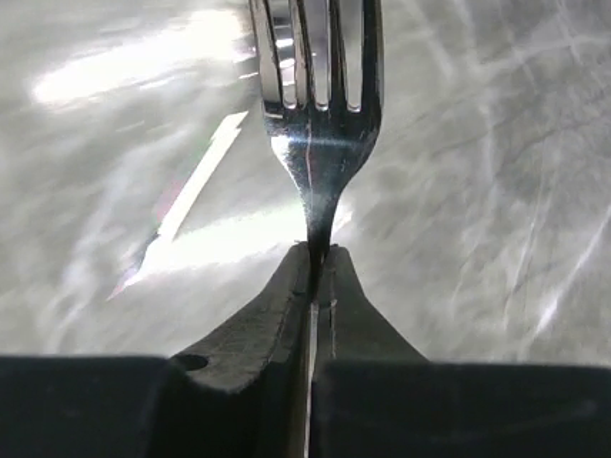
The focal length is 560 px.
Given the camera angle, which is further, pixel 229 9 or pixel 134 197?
pixel 134 197

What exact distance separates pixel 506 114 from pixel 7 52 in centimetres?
20.5

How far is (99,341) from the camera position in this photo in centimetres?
30.3

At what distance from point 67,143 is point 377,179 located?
0.450 feet

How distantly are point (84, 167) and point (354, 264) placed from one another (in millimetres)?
128

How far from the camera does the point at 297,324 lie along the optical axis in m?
0.094

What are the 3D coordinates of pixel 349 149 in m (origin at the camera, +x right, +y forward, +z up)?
(0.010, 0.131, 0.019)

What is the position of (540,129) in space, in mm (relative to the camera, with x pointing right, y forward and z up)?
(90, 209, 38)

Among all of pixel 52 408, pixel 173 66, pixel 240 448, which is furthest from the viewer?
pixel 173 66

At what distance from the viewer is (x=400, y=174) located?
22.8 cm

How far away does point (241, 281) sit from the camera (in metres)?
0.268

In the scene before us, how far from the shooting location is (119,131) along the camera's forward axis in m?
0.244

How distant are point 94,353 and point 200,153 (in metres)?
0.136

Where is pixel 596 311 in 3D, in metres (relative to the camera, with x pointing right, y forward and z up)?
(0.127, 0.240, -0.036)

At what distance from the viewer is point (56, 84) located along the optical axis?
9.41 inches

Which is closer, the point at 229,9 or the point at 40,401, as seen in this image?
the point at 40,401

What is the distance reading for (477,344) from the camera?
26.0 centimetres

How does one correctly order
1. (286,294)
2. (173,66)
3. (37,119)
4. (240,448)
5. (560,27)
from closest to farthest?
(240,448), (286,294), (560,27), (173,66), (37,119)

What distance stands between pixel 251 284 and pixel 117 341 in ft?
0.280

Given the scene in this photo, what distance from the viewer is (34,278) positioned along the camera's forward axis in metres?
0.292

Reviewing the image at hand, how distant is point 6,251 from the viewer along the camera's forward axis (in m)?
0.287

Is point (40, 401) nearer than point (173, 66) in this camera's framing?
Yes

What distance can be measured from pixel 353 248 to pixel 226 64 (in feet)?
0.311
